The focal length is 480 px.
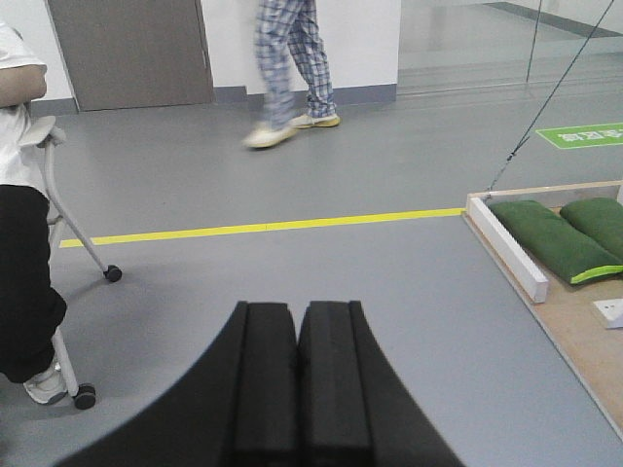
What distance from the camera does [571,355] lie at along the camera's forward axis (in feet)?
4.003

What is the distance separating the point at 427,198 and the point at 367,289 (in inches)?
25.68

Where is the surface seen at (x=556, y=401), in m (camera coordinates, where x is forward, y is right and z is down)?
(1.124, 0.595, 0.439)

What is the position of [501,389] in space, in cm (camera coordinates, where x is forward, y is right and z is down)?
(116.2, 48.4, 42.6)

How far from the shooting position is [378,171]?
2246mm

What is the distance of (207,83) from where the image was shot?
10.815 ft

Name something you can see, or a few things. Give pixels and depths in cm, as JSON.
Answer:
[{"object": "bare grey floor", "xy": [321, 264], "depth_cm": 164.9}]

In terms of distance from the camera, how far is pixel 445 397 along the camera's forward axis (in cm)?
115.4

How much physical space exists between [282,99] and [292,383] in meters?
2.461

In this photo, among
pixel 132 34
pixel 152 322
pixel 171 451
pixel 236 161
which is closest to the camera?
pixel 171 451

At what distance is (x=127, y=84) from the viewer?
3.293 m

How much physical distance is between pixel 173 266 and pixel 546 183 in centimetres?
157.2

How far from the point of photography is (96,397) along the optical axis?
1228 millimetres

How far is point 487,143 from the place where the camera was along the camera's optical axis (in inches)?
96.43

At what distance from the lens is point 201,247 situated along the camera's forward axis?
1.788 meters

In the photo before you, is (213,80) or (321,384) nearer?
(321,384)

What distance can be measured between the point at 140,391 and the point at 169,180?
4.162 feet

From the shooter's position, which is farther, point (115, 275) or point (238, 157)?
point (238, 157)
